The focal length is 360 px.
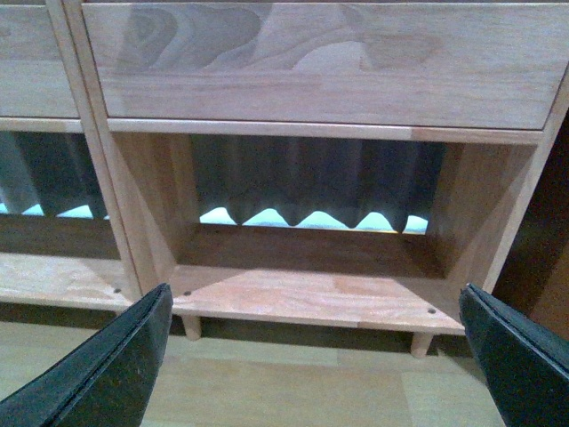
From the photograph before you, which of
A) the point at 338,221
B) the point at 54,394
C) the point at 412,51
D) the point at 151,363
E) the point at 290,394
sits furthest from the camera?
the point at 338,221

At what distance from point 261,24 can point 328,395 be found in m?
0.613

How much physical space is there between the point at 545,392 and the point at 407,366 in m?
0.712

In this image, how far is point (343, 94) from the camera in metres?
0.404

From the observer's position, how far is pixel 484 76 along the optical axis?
0.383m

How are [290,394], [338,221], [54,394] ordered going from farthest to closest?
[338,221] > [290,394] > [54,394]

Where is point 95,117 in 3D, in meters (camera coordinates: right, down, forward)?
(-0.240, -0.127, 0.446)

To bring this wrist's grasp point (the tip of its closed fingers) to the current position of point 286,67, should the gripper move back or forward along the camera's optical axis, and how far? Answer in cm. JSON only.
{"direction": "forward", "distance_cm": 29.4}

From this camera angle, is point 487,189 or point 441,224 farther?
point 441,224

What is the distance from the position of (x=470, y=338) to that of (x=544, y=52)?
40.6 centimetres

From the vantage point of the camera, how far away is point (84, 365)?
0.223 feet

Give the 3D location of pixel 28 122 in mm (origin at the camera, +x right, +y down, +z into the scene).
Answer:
(-324, -121, 444)

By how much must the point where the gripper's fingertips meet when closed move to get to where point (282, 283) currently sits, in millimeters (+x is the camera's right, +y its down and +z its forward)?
(-13, 107, 599)

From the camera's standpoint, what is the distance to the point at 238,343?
75.4 centimetres

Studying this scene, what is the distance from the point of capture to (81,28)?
1.324 feet

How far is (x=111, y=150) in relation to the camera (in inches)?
18.50

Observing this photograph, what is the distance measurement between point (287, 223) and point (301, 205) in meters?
0.059

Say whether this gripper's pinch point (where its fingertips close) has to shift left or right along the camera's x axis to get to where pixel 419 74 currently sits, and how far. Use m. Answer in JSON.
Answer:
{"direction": "right", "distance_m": 0.140}

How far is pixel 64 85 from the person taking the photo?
0.419 metres

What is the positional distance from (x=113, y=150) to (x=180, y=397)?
46.0 centimetres

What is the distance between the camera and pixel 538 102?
0.391 metres

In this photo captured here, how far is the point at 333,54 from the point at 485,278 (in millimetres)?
403

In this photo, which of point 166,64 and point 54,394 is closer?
point 54,394

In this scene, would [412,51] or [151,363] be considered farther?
[412,51]

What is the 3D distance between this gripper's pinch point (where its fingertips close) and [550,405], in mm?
57

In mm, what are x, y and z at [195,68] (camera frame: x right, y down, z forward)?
(-103, -171, 406)

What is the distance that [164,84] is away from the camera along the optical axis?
0.421 metres
